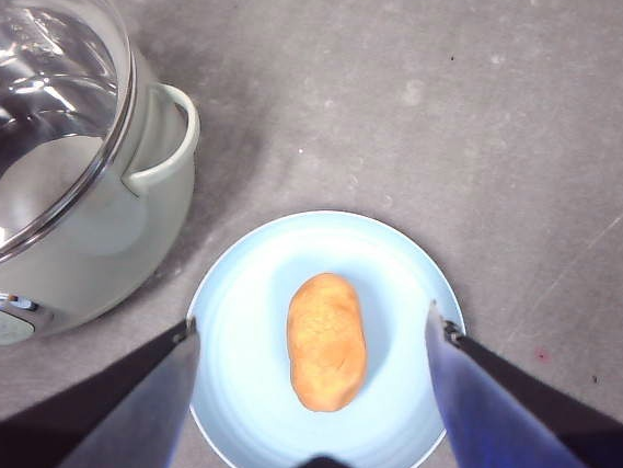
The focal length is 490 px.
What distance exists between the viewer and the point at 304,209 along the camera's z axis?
0.412 metres

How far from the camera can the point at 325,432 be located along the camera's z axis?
34.2 centimetres

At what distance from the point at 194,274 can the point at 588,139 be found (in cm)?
34.5

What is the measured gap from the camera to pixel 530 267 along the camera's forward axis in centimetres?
37.7

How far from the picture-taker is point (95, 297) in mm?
340

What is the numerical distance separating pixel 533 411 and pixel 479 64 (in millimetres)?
429

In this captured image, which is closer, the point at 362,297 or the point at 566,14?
the point at 362,297

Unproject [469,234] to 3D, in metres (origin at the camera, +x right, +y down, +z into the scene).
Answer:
(0.125, 0.000, 0.392)

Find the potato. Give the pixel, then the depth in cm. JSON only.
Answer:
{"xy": [327, 342], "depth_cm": 31.0}

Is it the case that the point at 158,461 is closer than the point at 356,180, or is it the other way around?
the point at 158,461

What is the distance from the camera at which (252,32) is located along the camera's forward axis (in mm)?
490

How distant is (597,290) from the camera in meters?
0.366

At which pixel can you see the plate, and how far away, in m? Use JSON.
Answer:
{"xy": [241, 334], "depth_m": 0.368}

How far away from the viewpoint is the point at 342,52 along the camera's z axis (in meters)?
0.472

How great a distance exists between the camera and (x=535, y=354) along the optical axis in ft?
1.158

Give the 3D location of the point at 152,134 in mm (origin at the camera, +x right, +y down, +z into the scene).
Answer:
(-104, -65, 325)

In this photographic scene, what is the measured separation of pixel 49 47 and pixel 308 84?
0.696 ft

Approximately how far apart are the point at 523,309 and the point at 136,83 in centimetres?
31.2

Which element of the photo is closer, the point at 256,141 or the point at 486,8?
the point at 256,141
